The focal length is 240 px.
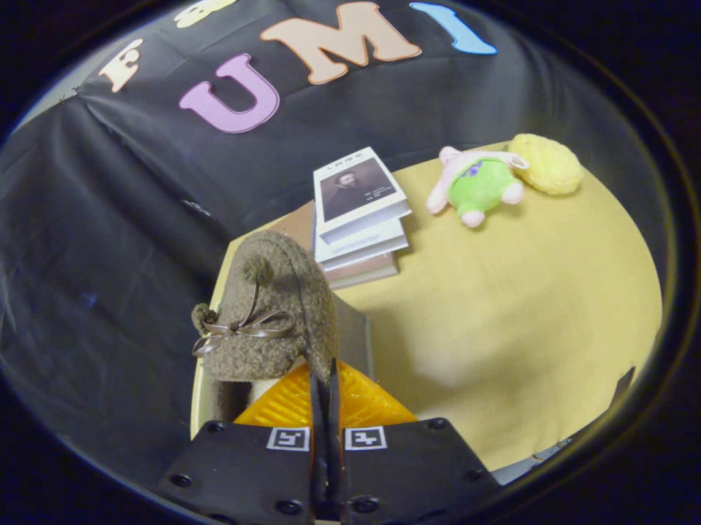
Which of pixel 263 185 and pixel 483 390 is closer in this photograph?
pixel 483 390

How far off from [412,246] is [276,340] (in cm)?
37.8

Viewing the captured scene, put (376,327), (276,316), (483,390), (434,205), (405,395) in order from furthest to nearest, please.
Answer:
(434,205)
(376,327)
(405,395)
(483,390)
(276,316)

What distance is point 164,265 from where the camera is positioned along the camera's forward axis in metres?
0.665

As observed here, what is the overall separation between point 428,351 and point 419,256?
0.654 ft

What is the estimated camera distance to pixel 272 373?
0.373 feet

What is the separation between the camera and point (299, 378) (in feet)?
0.369

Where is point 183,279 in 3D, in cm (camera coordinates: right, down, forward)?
(-60.6, 6.7, 72.1)

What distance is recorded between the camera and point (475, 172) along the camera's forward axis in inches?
13.78

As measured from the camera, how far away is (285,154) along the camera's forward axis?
2.391 feet

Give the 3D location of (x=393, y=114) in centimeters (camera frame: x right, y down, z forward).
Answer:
(14.6, -52.1, 59.1)

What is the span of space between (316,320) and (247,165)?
2.734 feet

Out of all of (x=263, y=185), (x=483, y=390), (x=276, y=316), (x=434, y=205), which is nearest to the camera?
(x=276, y=316)

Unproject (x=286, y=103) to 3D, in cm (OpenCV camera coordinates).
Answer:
(-17.9, -56.8, 56.4)

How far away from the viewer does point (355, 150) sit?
720 mm

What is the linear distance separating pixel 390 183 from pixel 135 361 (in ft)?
2.861

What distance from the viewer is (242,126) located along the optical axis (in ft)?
2.041

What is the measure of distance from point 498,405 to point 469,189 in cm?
39.4

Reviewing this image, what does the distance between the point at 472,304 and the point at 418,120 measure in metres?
0.638

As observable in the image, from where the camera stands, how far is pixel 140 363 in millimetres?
447

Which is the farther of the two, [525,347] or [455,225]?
[455,225]

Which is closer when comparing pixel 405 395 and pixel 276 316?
pixel 276 316

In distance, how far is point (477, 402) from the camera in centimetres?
24.3
